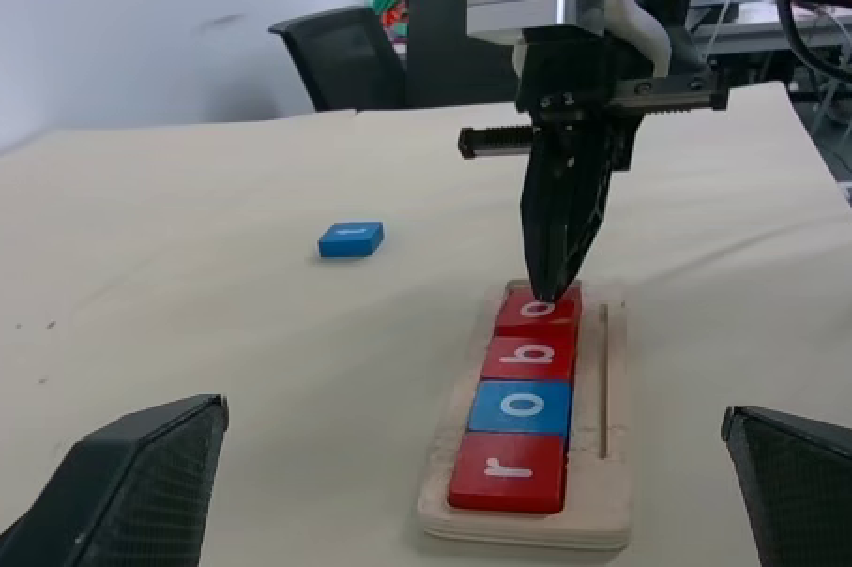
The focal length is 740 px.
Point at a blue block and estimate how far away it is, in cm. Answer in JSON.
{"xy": [351, 237], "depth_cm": 42.8}
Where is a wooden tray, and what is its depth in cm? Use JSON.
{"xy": [601, 492], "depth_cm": 22.4}
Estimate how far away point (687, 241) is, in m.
0.395
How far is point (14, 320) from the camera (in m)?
0.420
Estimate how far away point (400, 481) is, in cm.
25.0
